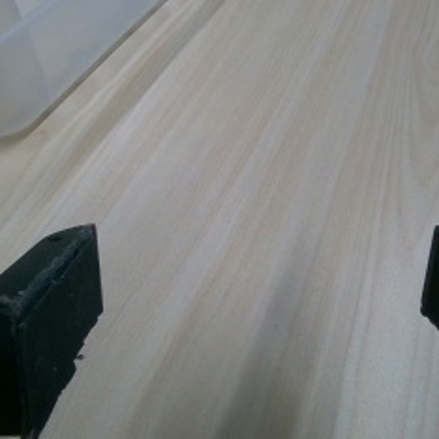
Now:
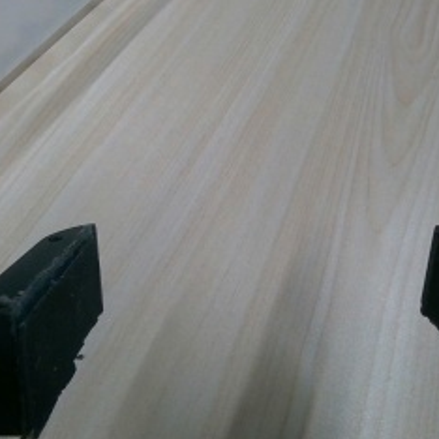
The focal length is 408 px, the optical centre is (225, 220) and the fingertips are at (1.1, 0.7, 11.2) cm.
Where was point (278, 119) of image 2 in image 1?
[311, 140]
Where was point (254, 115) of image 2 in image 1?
[288, 136]
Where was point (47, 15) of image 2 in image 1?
[94, 42]
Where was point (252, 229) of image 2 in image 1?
[291, 245]
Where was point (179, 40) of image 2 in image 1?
[214, 63]
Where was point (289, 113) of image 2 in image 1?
[321, 134]
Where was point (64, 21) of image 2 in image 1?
[107, 46]
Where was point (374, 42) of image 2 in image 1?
[398, 64]
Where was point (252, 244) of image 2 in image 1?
[292, 260]
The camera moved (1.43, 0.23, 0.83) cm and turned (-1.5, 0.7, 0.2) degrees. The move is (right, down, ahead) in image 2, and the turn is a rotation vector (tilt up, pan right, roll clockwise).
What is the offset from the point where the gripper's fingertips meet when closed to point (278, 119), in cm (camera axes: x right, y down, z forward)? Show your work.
In image 1: (311, 140)
Lens distortion: small
Corrected for the turn = (311, 140) rotated by (1.5, -0.7, -0.2) degrees = (306, 129)
Shift in x = 306 - 278 = 28 px
Pixels from centre = 306 - 225 = 81 px
Depth = (focal length * move right - pixels from centre * move ahead) / shift = (408 * 1.43 - 81 * 0.83) / 28 = (583.44 - 67.23) / 28 = 516.21 / 28 = 18.4 cm
Right of the camera = (x - centre x) * depth / focal length = (278 - 225) * 18.4 / 408 = 2.4 cm
Down from the camera = (y - centre y) * depth / focal length = (119 - 220) * 18.4 / 408 = -4.6 cm
Offset = (right, down, depth) - fingertips = (2.4, -4.6, 18.4) - (1.1, 0.7, 11.2) = (1.3, -5.3, 7.2) cm
Between the fingers? no
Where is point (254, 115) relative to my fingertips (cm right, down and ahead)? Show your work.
In image 1: (288, 136)
Lens distortion: small
Corrected for the turn = (288, 136) rotated by (1.5, -0.7, -0.2) degrees = (283, 125)
Shift in x = 283 - 254 = 29 px
Pixels from centre = 283 - 225 = 58 px
Depth = (focal length * move right - pixels from centre * move ahead) / shift = (408 * 1.43 - 58 * 0.83) / 29 = (583.44 - 48.14) / 29 = 535.3 / 29 = 18.5 cm
Right of the camera = (x - centre x) * depth / focal length = (254 - 225) * 18.5 / 408 = 1.3 cm
Down from the camera = (y - centre y) * depth / focal length = (115 - 220) * 18.5 / 408 = -4.8 cm
Offset = (right, down, depth) - fingertips = (1.3, -4.8, 18.5) - (1.1, 0.7, 11.2) = (0.2, -5.5, 7.3) cm
Between the fingers? no
